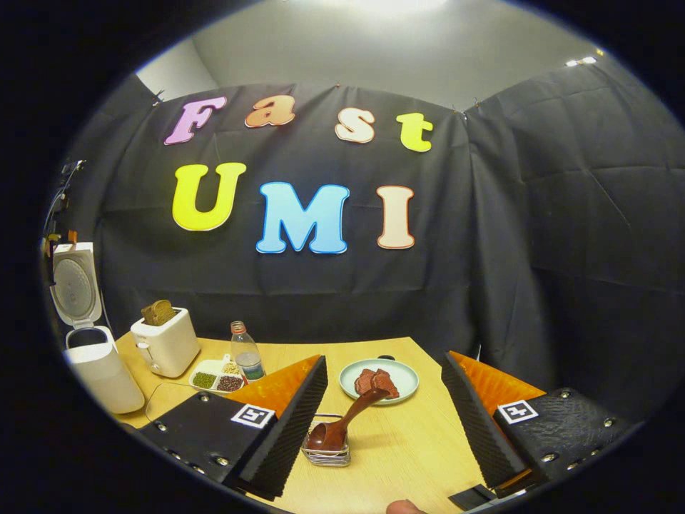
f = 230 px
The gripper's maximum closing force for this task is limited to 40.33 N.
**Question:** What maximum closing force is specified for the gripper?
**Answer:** 40.33 N

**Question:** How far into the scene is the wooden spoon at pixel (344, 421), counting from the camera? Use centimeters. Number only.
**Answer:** 25.0

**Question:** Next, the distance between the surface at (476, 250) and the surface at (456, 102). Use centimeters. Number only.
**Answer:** 120.1

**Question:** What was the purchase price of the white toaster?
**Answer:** Cannot be determined from the photo.

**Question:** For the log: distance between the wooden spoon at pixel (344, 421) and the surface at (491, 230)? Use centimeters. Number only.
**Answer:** 90.0

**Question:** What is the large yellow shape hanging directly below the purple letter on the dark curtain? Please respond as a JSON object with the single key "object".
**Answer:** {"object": "letter U"}

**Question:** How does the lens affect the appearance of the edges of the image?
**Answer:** The wide-angle lens leaves the scene in a rounded frame with dark, black corners.

